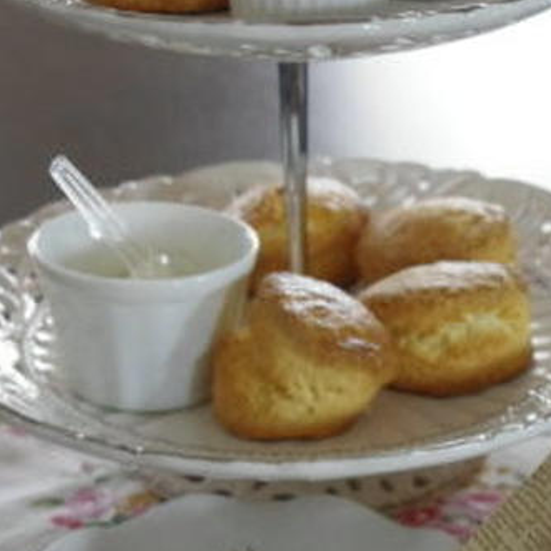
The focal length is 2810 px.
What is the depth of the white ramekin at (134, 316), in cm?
91.6
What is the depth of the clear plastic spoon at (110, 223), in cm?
95.2
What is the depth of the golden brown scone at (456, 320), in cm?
93.7
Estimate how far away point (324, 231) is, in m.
1.008
